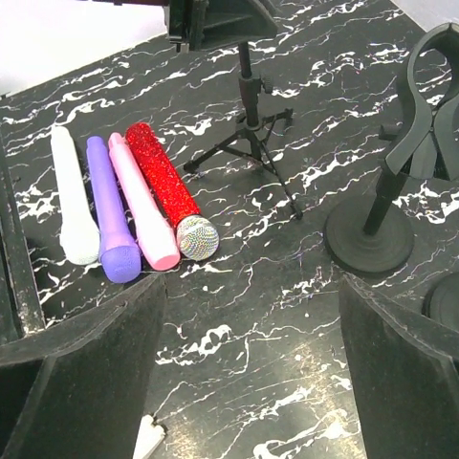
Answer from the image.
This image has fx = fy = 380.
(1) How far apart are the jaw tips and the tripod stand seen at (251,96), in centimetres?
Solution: Roughly 30.6 centimetres.
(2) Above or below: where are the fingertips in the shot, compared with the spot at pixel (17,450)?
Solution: Above.
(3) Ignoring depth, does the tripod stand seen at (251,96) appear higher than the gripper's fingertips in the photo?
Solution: Yes.
